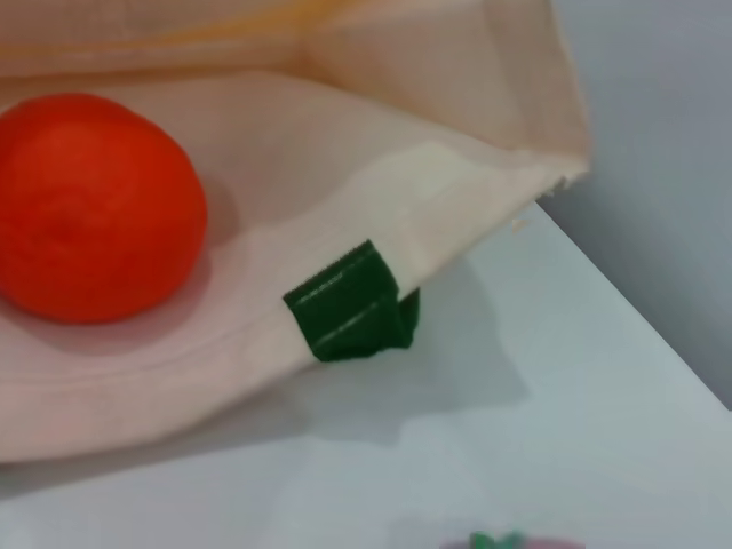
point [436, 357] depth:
28.8 cm
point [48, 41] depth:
32.1 cm
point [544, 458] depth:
26.3 cm
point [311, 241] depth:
29.8 cm
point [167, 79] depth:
35.9 cm
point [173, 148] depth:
26.7 cm
